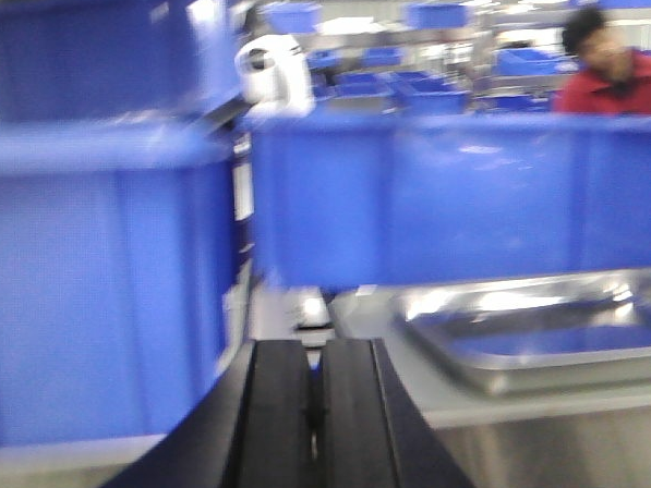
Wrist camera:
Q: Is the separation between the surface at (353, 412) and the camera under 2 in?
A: No.
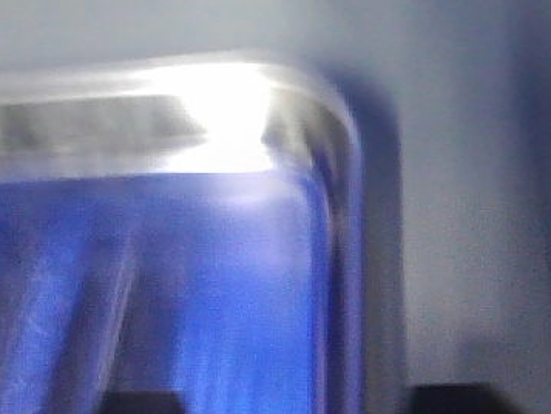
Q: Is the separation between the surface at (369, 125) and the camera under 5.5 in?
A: No.
